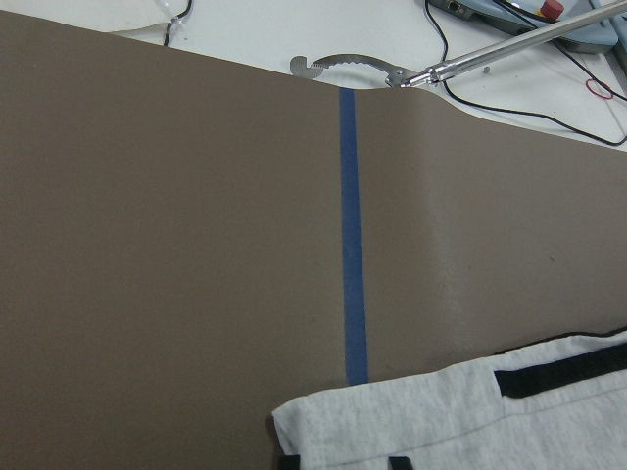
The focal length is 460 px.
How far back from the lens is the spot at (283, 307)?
About 20.4 centimetres.
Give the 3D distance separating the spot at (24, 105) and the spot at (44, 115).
Roughly 1.2 centimetres.
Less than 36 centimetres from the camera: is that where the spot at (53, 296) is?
yes
